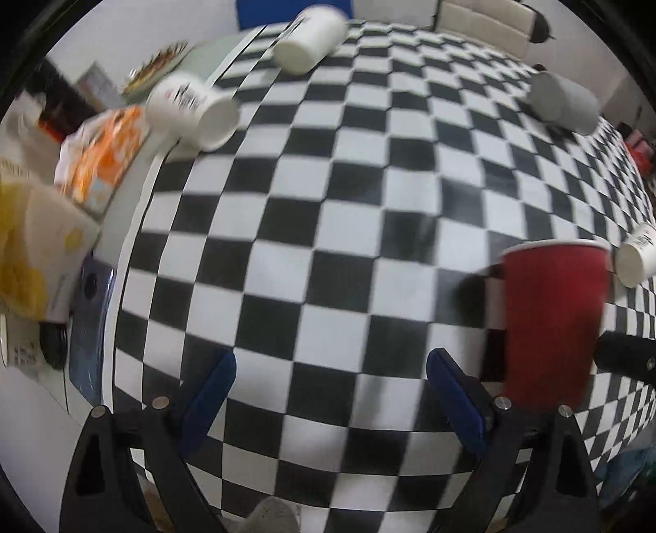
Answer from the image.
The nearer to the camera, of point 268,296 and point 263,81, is point 268,296.
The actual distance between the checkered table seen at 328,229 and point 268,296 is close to 2.5 inches.
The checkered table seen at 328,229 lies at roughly 7.1 inches from the camera.
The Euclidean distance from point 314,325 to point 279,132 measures 6.9 inches.
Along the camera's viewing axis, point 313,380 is 6.2 inches out.
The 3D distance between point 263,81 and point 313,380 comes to 12.6 inches.
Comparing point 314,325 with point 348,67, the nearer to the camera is point 314,325.
